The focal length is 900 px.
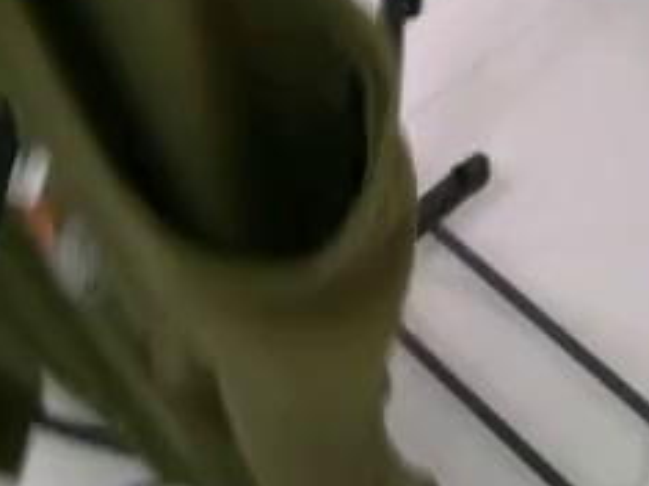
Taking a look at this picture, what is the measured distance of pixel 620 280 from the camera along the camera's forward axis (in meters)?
1.205

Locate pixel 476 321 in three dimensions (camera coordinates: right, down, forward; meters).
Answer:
(0.193, 0.098, 1.171)

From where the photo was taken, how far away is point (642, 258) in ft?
4.002

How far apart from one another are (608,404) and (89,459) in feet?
2.068

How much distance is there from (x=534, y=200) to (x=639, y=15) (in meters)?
0.403

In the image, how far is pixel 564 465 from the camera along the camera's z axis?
1090 mm

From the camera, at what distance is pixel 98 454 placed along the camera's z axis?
109.0 cm

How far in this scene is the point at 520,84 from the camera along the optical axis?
1.364 metres

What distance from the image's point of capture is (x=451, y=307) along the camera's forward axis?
1.183m

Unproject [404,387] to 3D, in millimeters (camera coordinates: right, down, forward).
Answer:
(98, 176, 1136)

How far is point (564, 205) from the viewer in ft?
4.140

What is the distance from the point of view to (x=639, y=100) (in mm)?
1342

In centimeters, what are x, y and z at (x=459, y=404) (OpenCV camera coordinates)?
(16.4, 19.4, 112.5)

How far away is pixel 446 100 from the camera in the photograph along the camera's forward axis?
135.2 cm
